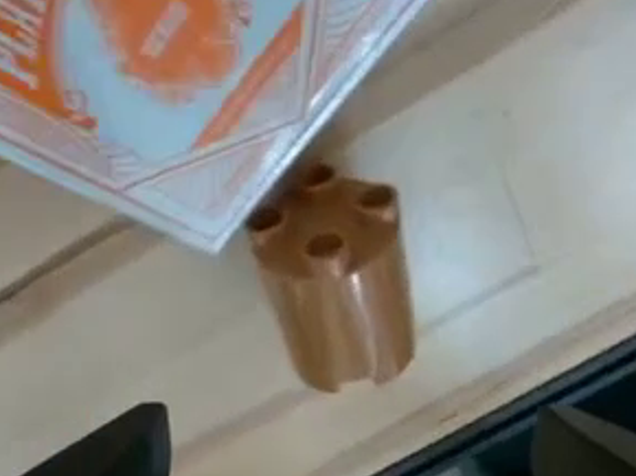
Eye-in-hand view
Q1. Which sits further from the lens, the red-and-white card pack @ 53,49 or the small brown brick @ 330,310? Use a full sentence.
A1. Seen from the camera, of the small brown brick @ 330,310 and the red-and-white card pack @ 53,49 the further one is the small brown brick.

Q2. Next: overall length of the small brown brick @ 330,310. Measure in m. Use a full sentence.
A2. End to end, the small brown brick @ 330,310 spans about 0.049 m.

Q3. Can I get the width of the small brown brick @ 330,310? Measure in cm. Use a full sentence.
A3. The estimated width of the small brown brick @ 330,310 is 3.0 cm.

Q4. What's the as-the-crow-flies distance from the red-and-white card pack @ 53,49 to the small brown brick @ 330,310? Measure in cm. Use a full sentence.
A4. A straight line from the red-and-white card pack @ 53,49 to the small brown brick @ 330,310 would be 7.1 cm long.

